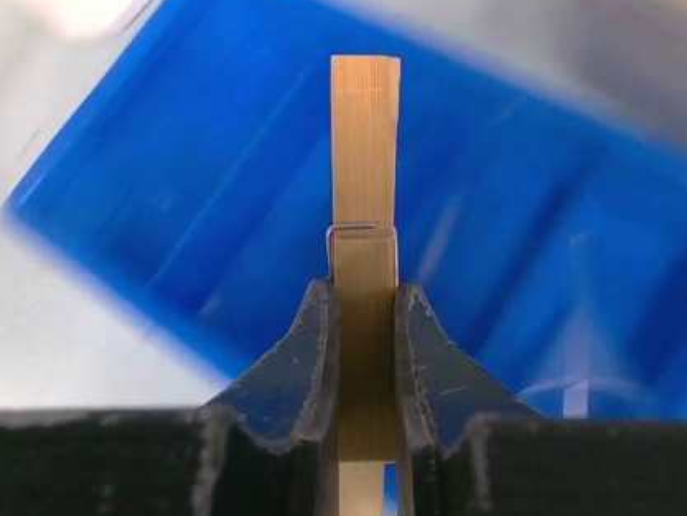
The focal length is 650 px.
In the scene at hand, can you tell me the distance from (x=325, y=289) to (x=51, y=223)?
293 mm

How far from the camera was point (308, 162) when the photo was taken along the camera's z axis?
0.411 metres

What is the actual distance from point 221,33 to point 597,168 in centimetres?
24.8

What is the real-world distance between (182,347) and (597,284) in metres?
0.221

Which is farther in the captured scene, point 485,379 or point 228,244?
point 228,244

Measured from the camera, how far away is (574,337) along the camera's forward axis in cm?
34.1

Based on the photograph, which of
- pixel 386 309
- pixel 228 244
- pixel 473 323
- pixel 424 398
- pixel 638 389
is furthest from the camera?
pixel 228 244

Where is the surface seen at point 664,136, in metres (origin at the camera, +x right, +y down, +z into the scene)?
(0.178, -0.067, 0.344)

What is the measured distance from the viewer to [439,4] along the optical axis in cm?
42.8

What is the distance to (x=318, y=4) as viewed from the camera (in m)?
0.347

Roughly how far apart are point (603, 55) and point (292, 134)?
181mm

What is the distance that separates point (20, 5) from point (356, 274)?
0.507 meters

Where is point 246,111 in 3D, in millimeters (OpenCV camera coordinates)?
(-65, -99, 432)

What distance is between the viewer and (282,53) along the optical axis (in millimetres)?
411

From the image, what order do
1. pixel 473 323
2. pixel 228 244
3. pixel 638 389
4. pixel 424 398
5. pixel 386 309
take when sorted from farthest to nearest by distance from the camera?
pixel 228 244, pixel 473 323, pixel 638 389, pixel 386 309, pixel 424 398

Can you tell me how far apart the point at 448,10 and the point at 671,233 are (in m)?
0.208

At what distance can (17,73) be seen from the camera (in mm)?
493

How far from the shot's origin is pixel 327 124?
414 mm

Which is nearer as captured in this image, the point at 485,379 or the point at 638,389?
the point at 485,379

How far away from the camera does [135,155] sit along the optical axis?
405 mm

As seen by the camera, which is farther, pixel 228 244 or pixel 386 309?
pixel 228 244

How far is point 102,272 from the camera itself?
0.347 meters

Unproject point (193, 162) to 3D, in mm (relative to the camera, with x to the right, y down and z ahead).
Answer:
(-99, -63, 428)
